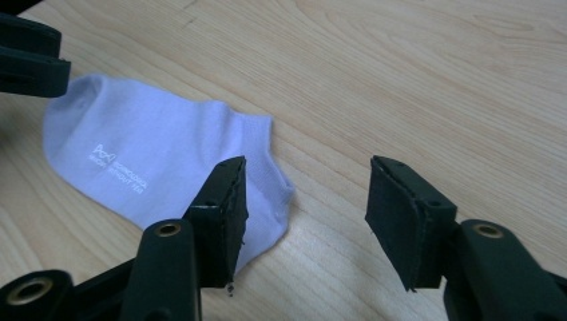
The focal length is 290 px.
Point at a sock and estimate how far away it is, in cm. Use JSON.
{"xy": [153, 153], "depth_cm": 17.1}
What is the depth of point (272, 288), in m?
0.128
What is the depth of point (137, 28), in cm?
24.4
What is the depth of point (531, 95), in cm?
16.3
